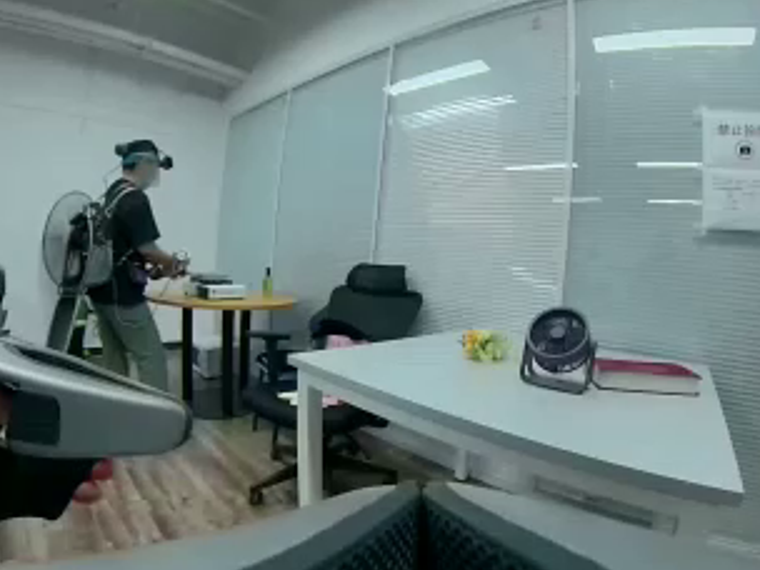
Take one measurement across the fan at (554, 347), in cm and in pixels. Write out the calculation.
Real size: about 15.8 cm
Edges: (526, 342), (592, 355)
Apparent size = sqrt((592 - 526)^2 + (355 - 342)^2) = 67 px
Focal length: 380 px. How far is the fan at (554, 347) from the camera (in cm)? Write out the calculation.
Distance = focal length * real size / apparent size = 380 * 15.8 / 67 = 89.6 cm
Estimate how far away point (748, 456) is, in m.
1.107
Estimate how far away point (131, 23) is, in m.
2.500
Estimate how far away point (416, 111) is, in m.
2.021
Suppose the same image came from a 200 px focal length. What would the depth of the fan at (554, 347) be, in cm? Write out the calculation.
Distance = focal length * real size / apparent size = 200 * 15.8 / 67 = 47.2 cm
